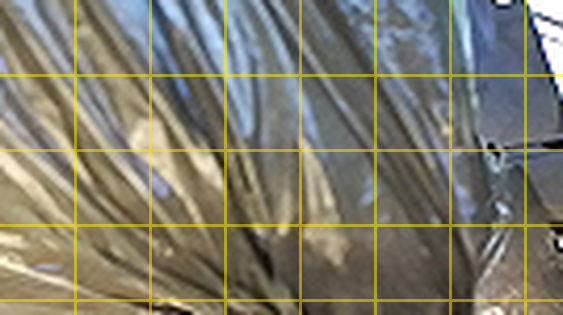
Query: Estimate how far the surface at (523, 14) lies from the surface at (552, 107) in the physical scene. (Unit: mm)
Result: 145 millimeters
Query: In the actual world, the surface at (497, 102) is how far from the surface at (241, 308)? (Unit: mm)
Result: 521 millimeters
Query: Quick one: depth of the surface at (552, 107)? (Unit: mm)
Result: 566 millimeters
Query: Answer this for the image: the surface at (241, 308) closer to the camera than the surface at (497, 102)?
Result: yep
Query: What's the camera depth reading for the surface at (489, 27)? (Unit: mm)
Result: 535 millimeters
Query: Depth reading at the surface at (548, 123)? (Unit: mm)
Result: 561 millimeters
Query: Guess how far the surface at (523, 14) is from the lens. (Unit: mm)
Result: 549 millimeters
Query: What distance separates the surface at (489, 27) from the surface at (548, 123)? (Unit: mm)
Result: 172 millimeters
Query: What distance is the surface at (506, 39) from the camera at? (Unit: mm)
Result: 542 millimeters
